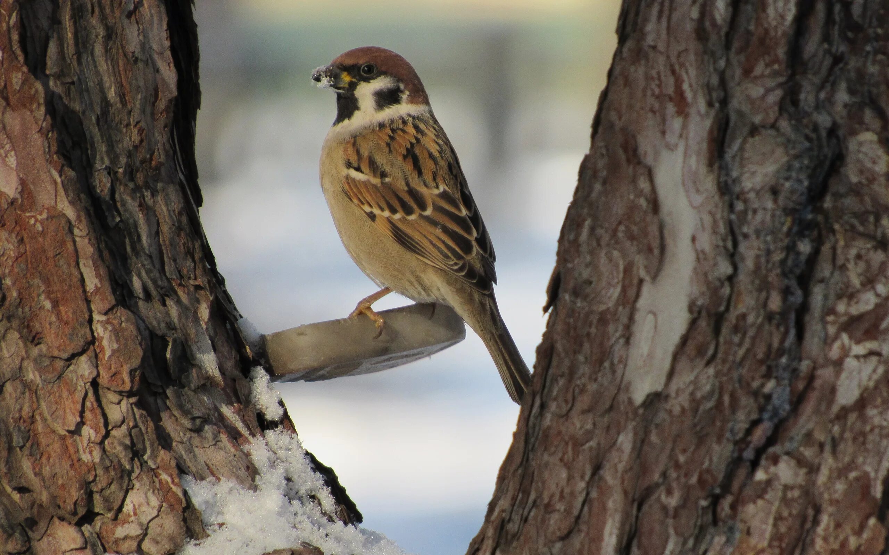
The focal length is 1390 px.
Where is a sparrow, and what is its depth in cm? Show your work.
Pixel: (408, 201)
Endpoints: (339, 57), (515, 400)
Size in the image = √((515 - 339)² + (400 - 57)²) = 386 px
True size ≈ 12.8 cm
Depth = focal length · true size / size in the image = 1390 · 12.8 / 386 = 46.1 cm
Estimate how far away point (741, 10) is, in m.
0.287
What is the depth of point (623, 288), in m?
0.293
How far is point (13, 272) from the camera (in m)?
0.322
